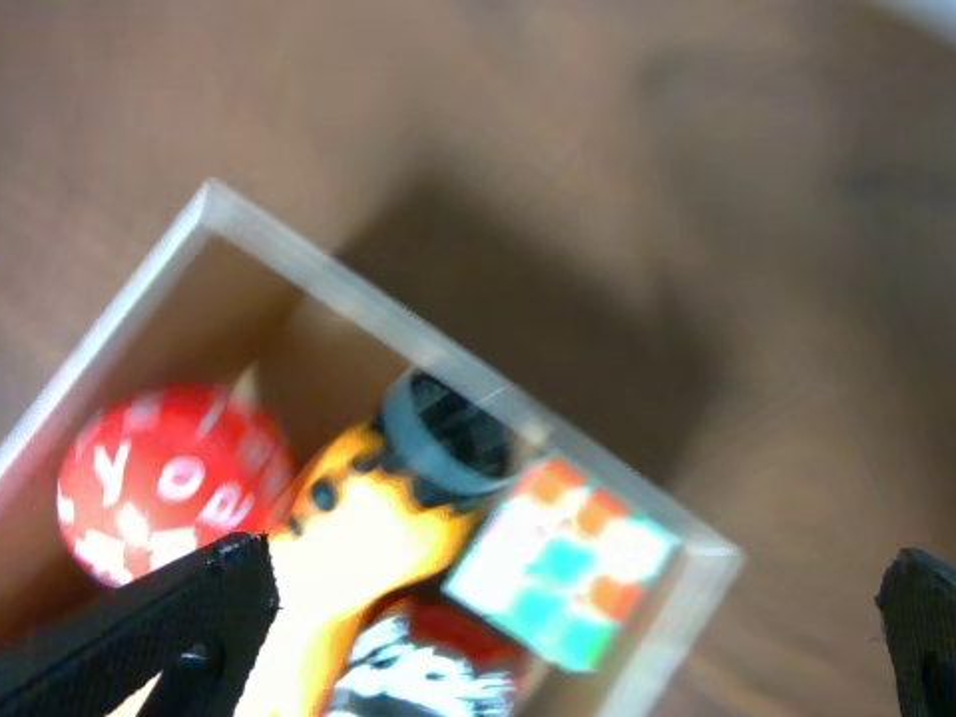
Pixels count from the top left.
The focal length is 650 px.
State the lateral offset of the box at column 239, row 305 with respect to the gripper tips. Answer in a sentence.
The left/right displacement of the box at column 239, row 305 relative to the tool tip is 12.3 centimeters left.
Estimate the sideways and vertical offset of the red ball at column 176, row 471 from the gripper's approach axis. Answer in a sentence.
The alignment correction needed for the red ball at column 176, row 471 in the gripper's frame is 11.2 centimeters left and 3.4 centimeters down.
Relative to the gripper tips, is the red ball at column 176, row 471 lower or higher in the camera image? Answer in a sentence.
In the camera image, the red ball at column 176, row 471 appears higher than the gripper tips.
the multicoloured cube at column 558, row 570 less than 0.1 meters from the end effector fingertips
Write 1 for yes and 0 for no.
0
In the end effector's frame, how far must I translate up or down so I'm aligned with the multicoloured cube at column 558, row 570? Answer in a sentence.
In the gripper's frame, the vertical correction needed to align with the multicoloured cube at column 558, row 570 is 9.0 centimeters down.
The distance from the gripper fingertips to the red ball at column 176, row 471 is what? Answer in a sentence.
Right now, the red ball at column 176, row 471 is 14.1 centimeters from the gripper tips.
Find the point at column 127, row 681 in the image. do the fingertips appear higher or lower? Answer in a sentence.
In the image, the fingertips appear higher than the point at column 127, row 681.
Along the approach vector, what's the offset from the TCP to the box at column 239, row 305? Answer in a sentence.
Only counting the approach direction, the box at column 239, row 305 is forward of the fingertip plane by 15.1 centimeters.
